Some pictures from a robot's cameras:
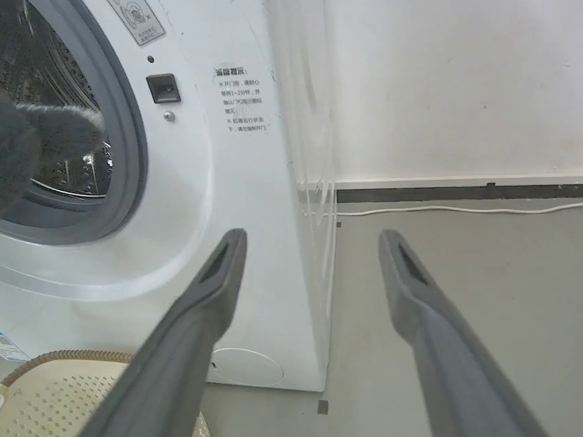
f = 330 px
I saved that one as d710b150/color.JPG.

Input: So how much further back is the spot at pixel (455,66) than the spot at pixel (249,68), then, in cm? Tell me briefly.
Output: About 43.4 cm further away.
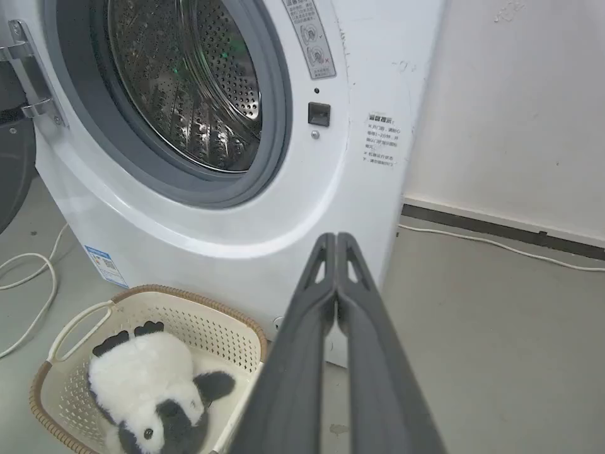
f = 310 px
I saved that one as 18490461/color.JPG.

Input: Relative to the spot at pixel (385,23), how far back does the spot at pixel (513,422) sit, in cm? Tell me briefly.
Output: 25.3 cm.
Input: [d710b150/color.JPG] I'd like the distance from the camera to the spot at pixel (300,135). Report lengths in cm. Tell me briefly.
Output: Close to 31.8 cm.
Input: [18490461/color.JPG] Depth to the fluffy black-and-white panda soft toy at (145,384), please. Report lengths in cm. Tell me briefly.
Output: Looks like 47.1 cm.
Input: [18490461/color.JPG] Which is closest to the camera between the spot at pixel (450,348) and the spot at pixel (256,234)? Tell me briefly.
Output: Closer: the spot at pixel (256,234)
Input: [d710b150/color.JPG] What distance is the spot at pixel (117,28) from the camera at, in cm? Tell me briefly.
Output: I'd say 26.7 cm.
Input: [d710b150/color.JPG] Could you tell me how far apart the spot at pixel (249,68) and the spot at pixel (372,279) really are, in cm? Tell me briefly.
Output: Estimated: 55.4 cm.
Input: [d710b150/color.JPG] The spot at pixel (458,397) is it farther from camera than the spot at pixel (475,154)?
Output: no
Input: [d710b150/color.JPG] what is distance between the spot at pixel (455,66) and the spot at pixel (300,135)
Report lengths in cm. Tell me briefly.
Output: Close to 54.2 cm.
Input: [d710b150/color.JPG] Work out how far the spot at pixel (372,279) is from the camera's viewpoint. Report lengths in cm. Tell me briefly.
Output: About 70.3 cm.
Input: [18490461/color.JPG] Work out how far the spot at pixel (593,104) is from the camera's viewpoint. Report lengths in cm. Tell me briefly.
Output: It's 60.0 cm away.
